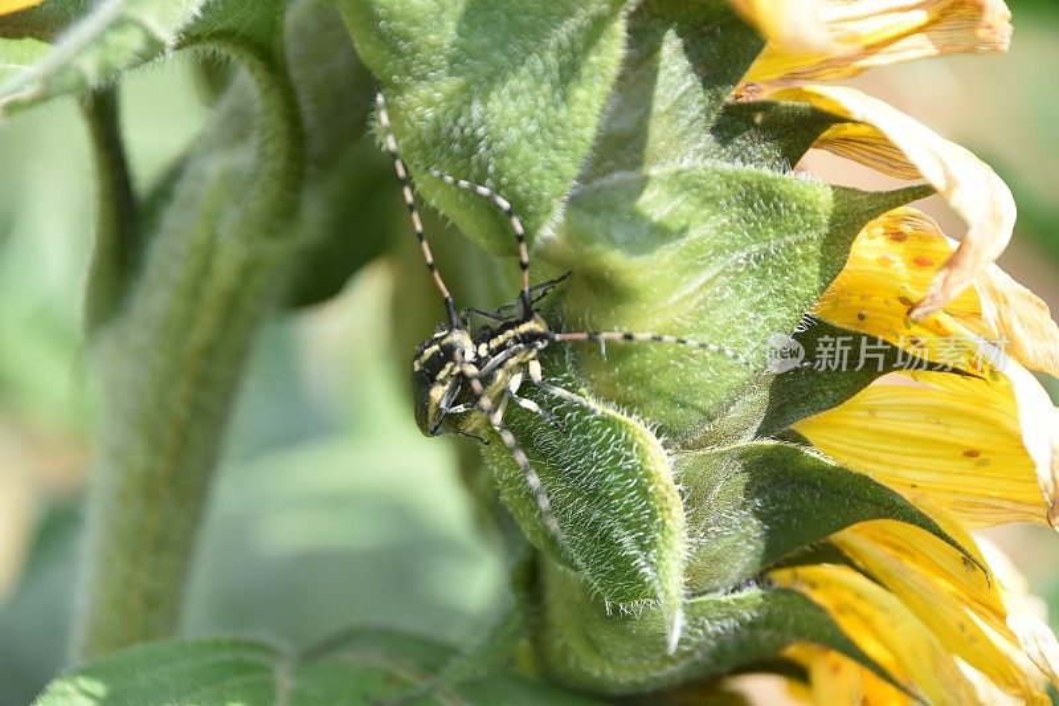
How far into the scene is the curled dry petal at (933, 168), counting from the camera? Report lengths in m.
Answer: I'd say 0.197 meters.
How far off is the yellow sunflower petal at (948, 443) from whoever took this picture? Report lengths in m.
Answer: That's 0.217 meters.
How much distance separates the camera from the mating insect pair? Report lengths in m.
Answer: I'd say 0.217 meters.
